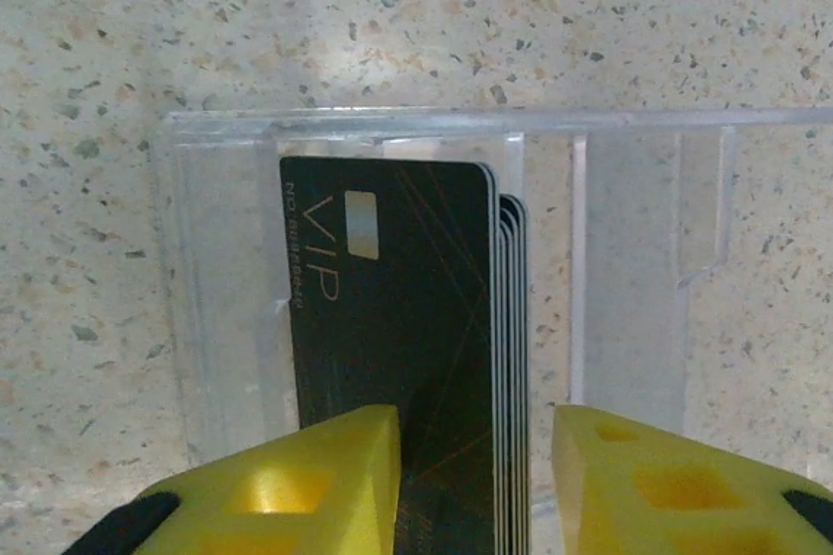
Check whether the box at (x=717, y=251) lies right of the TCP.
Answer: Yes.
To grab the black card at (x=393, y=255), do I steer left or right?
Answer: In this image, the black card at (x=393, y=255) sits on the gripper's left.
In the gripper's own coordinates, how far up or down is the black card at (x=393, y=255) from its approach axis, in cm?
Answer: For the arm to point straight at the black card at (x=393, y=255), its up/down shift in gripper coordinates is 3.0cm up.
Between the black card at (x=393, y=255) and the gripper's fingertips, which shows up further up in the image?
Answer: In the image, the black card at (x=393, y=255) appears further up.
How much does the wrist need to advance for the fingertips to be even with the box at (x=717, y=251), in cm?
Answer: Measured along the approach axis, the fingertips are short of the box at (x=717, y=251) by 7.6cm.
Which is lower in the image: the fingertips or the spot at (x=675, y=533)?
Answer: In the image, the spot at (x=675, y=533) appears lower than the fingertips.
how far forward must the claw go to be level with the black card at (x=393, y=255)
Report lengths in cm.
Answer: In the gripper's forward direction, the gap from the tips to the black card at (x=393, y=255) measures 0.6cm.
